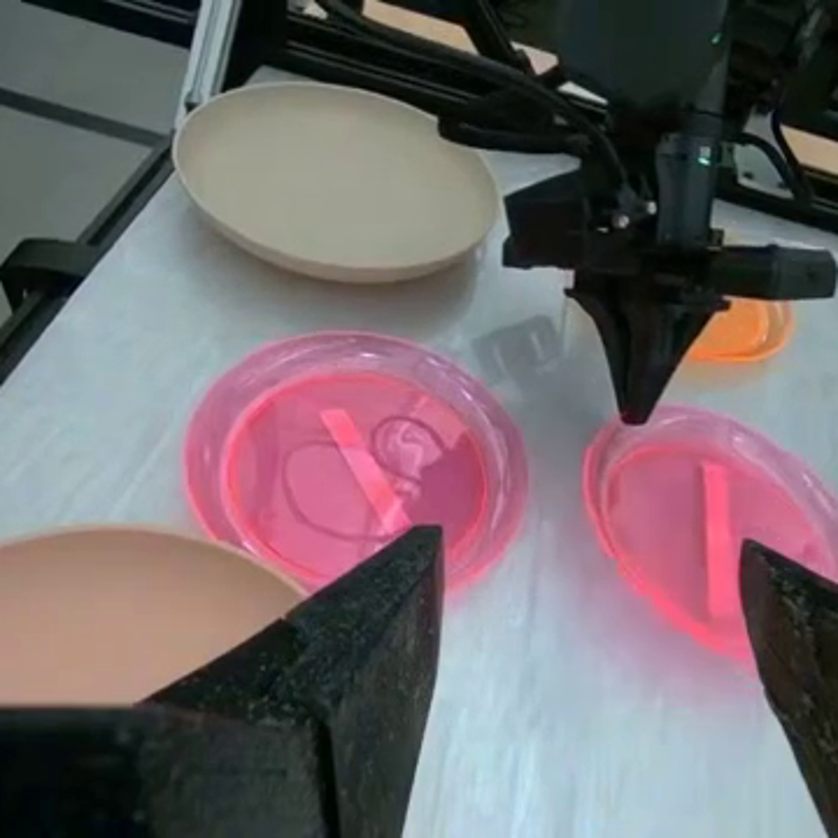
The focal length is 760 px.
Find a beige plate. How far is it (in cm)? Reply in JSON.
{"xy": [327, 178], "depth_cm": 49.5}
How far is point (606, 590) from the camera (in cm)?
34.9
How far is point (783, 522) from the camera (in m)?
0.403
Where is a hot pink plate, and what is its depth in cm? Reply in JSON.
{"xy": [352, 443], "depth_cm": 36.2}
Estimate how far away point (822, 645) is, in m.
0.081
